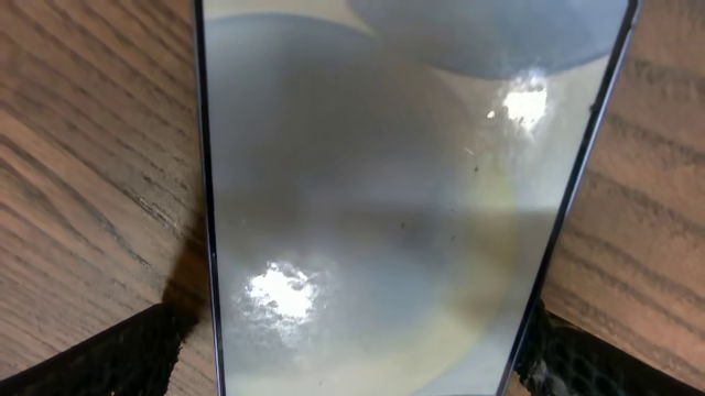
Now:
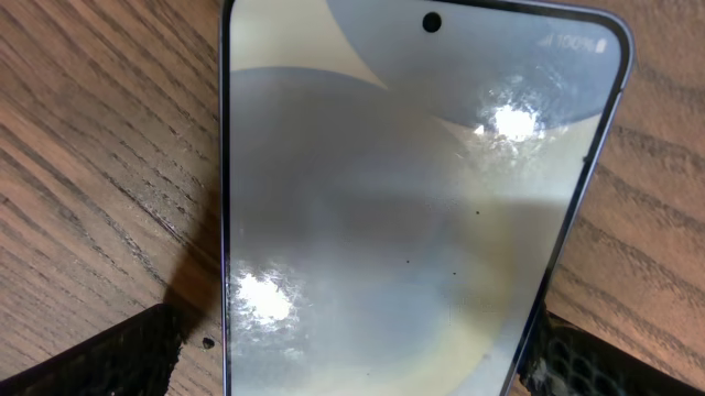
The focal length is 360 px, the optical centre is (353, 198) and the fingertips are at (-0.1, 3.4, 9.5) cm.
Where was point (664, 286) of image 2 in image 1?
[675, 233]
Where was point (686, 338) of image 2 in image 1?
[703, 290]
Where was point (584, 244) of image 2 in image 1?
[582, 192]
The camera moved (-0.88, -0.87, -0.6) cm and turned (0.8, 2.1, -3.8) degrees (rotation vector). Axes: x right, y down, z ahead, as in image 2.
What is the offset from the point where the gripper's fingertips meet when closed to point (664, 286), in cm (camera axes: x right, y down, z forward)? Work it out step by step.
Match in image 1: (675, 233)
Lens distortion: small
Corrected for the turn = (675, 233) rotated by (-0.8, -2.1, 3.8) degrees = (649, 257)
Shift in y = 257 - 286 = -29 px
Pixels from centre = 257 - 198 = 59 px
Depth = (focal length * move down - pixels from centre * move ahead) / shift = (360 * (-0.87) - 59 * (-0.6)) / (-29) = (-313.2 - (-35.4)) / (-29) = -277.8 / (-29) = 9.6 cm
Right of the camera = (x - centre x) * depth / focal length = (664 - 353) * 9.6 / 360 = 8.3 cm
Down from the camera = (y - centre y) * depth / focal length = (286 - 198) * 9.6 / 360 = 2.3 cm
From the fingertips = (right, down, depth) - fingertips = (8.3, 2.3, 9.6) - (-0.1, 3.4, 9.5) = (8.4, -1.1, 0.1) cm
Would closing now pinch that exact spot? no
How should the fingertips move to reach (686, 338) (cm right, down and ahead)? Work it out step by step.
Match in image 1: (703, 290)
Lens distortion: small
Corrected for the turn = (703, 290) rotated by (-0.8, -2.1, 3.8) degrees = (673, 314)
Shift in y = 314 - 338 = -24 px
Pixels from centre = 314 - 198 = 116 px
Depth = (focal length * move down - pixels from centre * move ahead) / shift = (360 * (-0.87) - 116 * (-0.6)) / (-24) = (-313.2 - (-69.6)) / (-24) = -243.6 / (-24) = 10.2 cm
Right of the camera: about 9.6 cm
Down from the camera: about 4.0 cm
From the fingertips = (right, down, depth) - fingertips = (9.6, 4.0, 10.2) - (-0.1, 3.4, 9.5) = (9.7, 0.6, 0.7) cm
Would closing now pinch that exact spot? no
